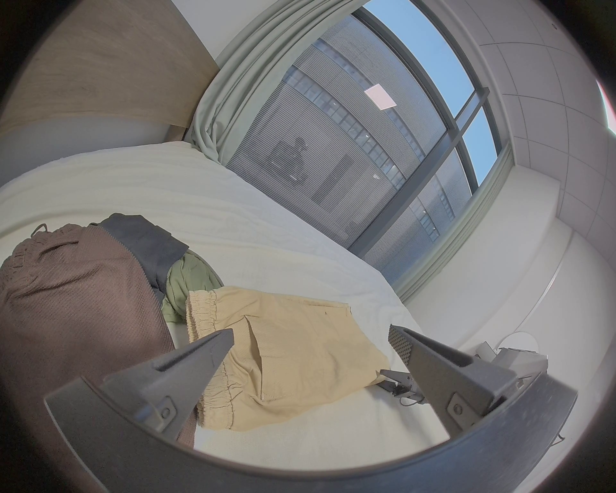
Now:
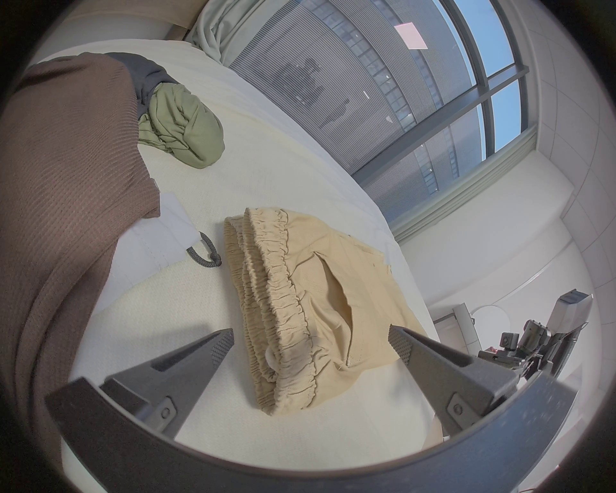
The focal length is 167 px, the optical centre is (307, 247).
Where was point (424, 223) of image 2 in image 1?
[432, 270]
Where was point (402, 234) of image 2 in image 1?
[412, 288]
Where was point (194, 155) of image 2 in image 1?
hidden
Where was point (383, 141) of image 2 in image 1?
[377, 204]
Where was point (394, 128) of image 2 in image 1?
[384, 185]
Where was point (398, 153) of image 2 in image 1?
[394, 213]
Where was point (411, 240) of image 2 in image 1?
[421, 292]
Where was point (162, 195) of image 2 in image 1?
hidden
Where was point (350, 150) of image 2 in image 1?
[348, 218]
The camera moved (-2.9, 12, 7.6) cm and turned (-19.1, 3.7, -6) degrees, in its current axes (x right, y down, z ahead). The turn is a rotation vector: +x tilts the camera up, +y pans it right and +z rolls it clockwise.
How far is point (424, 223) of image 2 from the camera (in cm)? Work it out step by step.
In image 1: (432, 270)
Lens distortion: too large to triangulate
Estimated depth ≈ 171.2 cm
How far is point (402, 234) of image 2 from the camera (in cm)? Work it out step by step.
In image 1: (412, 288)
Lens distortion: too large to triangulate
Estimated depth ≈ 183.4 cm
